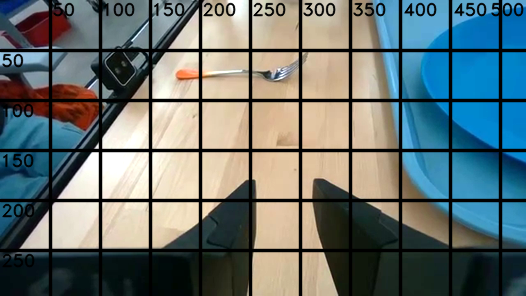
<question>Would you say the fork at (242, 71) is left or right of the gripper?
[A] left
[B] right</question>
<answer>A</answer>
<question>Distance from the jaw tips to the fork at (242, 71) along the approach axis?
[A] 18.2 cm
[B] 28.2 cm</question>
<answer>B</answer>
